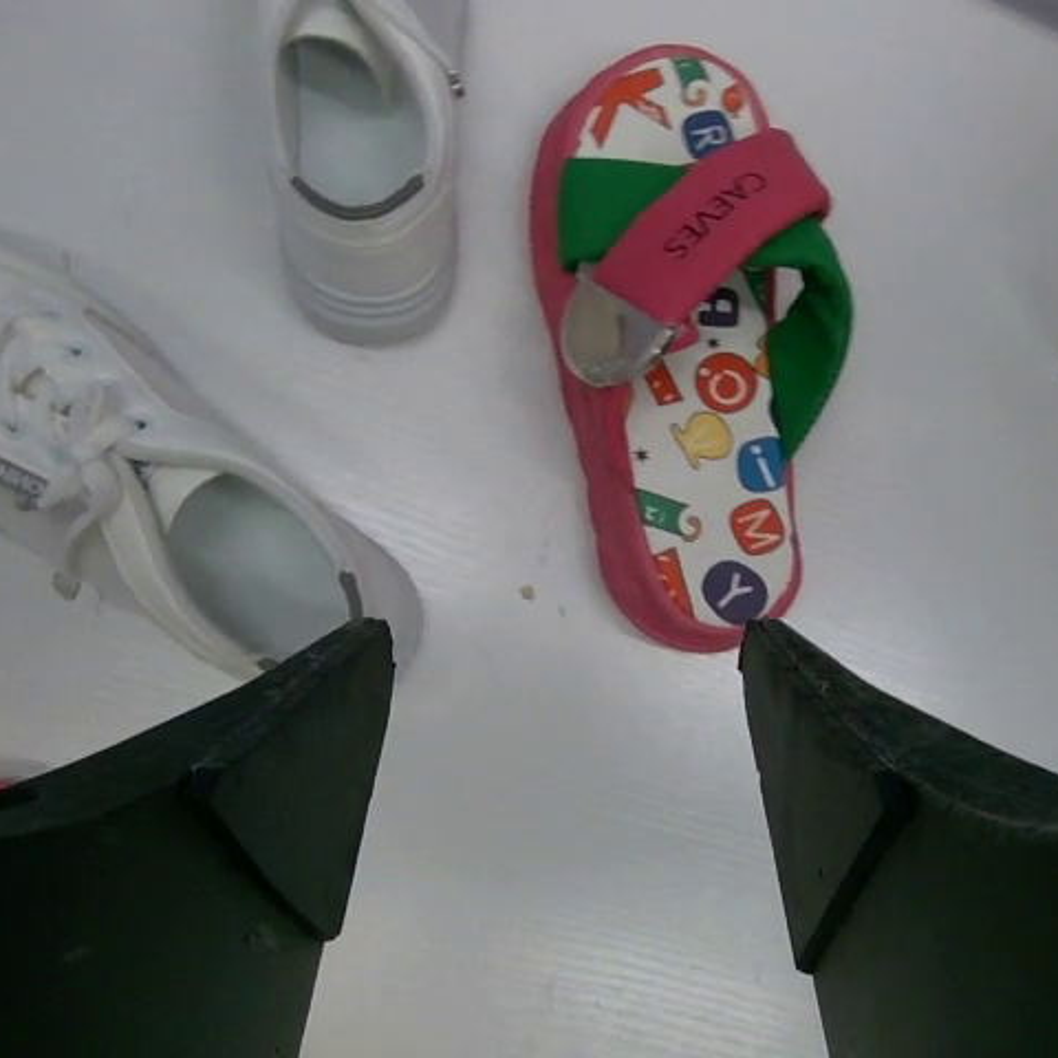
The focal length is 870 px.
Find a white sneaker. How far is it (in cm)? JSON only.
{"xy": [364, 87], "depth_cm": 36.4}
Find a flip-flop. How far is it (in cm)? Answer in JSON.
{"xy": [673, 199], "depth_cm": 31.8}
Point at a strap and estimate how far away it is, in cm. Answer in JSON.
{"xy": [624, 210], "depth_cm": 33.5}
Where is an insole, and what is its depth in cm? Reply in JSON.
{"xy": [247, 560], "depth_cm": 34.7}
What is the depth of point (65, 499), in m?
0.269
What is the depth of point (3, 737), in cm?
32.4
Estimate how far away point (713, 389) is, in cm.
35.3
